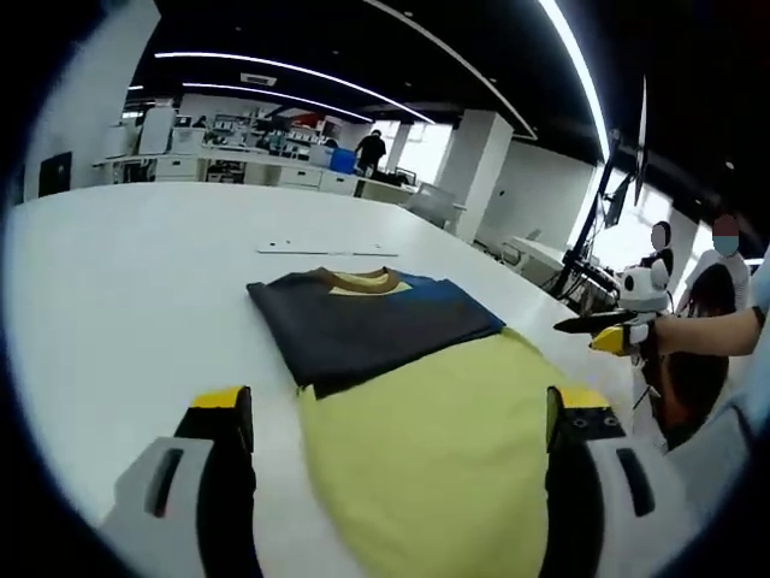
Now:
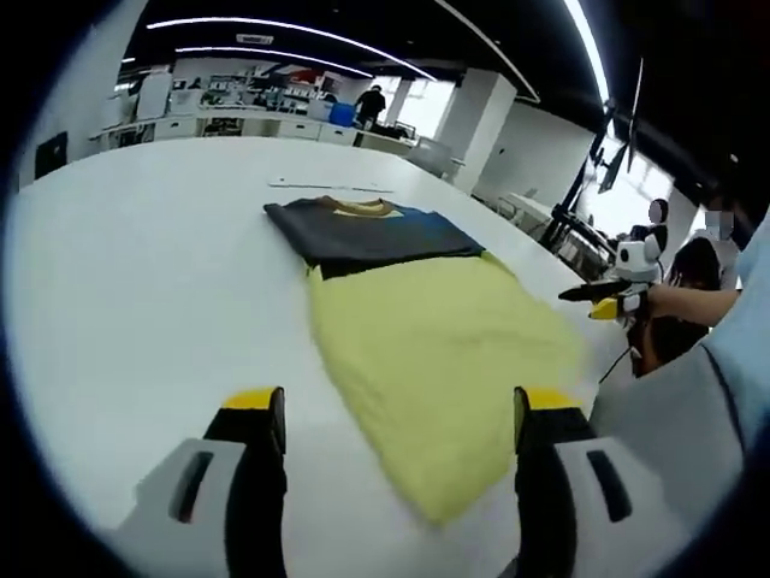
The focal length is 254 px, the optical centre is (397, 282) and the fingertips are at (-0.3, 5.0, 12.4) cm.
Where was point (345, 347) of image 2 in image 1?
[351, 500]
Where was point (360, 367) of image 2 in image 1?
[369, 523]
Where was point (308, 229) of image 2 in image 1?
[299, 325]
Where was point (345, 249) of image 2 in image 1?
[344, 354]
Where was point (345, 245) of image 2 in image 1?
[344, 346]
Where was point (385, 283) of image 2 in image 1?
[393, 393]
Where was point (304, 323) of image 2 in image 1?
[299, 462]
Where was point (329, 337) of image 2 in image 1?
[330, 487]
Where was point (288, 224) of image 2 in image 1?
[274, 315]
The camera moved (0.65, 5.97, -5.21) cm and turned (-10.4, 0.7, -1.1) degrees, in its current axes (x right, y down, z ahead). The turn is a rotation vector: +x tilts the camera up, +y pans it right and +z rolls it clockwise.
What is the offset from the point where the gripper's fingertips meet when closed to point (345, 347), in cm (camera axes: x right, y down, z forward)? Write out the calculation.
Match in image 1: (351, 500)
Lens distortion: too large to triangulate
Estimated depth: about 18.7 cm
Right of the camera = (x - centre x) * depth / focal length = (345 - 397) * 18.7 / 254 = -3.8 cm
Down from the camera = (y - centre y) * depth / focal length = (347 - 282) * 18.7 / 254 = 4.8 cm
From the fingertips = (right, down, depth) - fingertips = (-3.8, 4.8, 18.7) - (-0.3, 5.0, 12.4) = (-3.5, -0.2, 6.3) cm
Between the fingers? no
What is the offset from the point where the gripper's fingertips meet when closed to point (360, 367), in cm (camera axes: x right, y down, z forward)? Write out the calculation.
Match in image 1: (369, 523)
Lens distortion: too large to triangulate
Estimated depth: about 17.7 cm
Right of the camera: about -2.7 cm
Down from the camera: about 6.2 cm
From the fingertips = (right, down, depth) - fingertips = (-2.7, 6.2, 17.7) - (-0.3, 5.0, 12.4) = (-2.4, 1.2, 5.3) cm
Between the fingers? no
